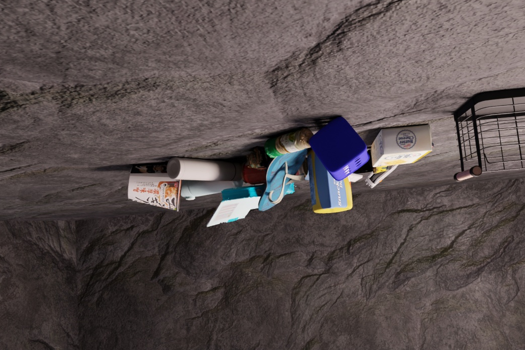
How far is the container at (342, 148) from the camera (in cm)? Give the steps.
Opposite edges: (323, 127), (356, 170)
True size across the line of sight ≈ 10.3 cm
Size in the image = √((356 − 323)² + (170 − 127)²) = 54 px
Focal length ≈ 460 px
Depth = focal length × true size / size in the image = 460 × 10.3 / 54 = 87.7 cm
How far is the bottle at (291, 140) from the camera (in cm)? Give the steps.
Opposite edges: (264, 151), (313, 134)
True size across the line of sight ≈ 10.2 cm
Size in the image = √((313 − 264)² + (151 − 134)²) = 52 px
Depth = focal length × true size / size in the image = 460 × 10.2 / 52 = 90.2 cm
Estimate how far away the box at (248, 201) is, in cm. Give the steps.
Opposite edges: (207, 226), (294, 185)
True size across the line of sight ≈ 26.1 cm
Size in the image = √((294 − 207)² + (226 − 185)²) = 96 px
Depth = focal length × true size / size in the image = 460 × 26.1 / 96 = 125.1 cm
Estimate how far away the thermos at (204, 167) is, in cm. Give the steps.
Opposite edges: (166, 167), (242, 173)
True size across the line of sight ≈ 19.2 cm
Size in the image = √((242 − 166)² + (173 − 167)²) = 76 px
Depth = focal length × true size / size in the image = 460 × 19.2 / 76 = 116.2 cm
